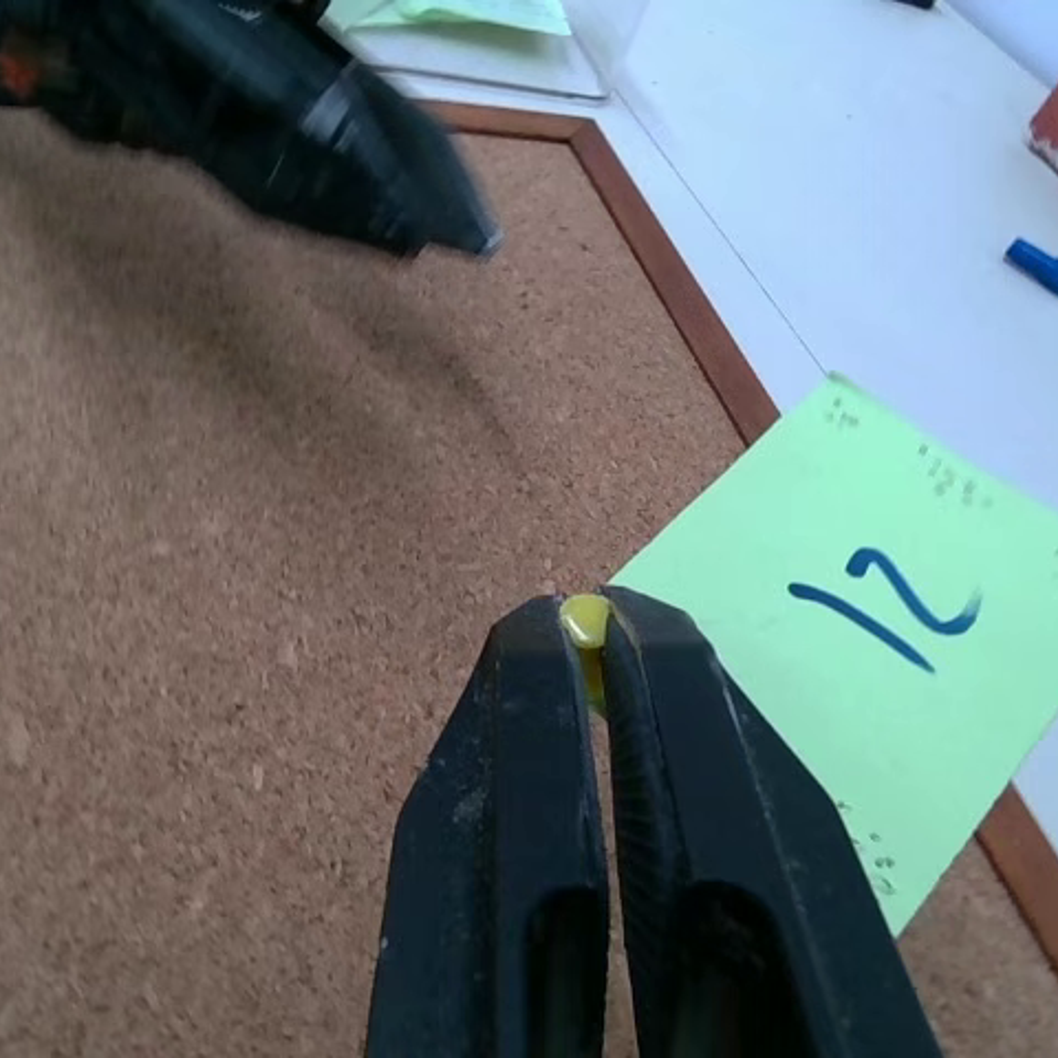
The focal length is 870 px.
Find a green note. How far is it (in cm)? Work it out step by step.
Pixel: (902, 611)
Edge pixels: (688, 507), (1027, 749)
Size in pixels = sqrt((1027 - 688)**2 + (749 - 507)**2) = 417 px
True size ~ 5.5 cm
Distance = focal length * true size / size in pixels = 870 * 5.5 / 417 = 11.5 cm
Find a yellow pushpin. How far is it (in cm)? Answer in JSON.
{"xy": [585, 616], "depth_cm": 9.6}
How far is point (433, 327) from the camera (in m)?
0.244
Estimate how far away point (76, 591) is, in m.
0.166
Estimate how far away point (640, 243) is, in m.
0.302
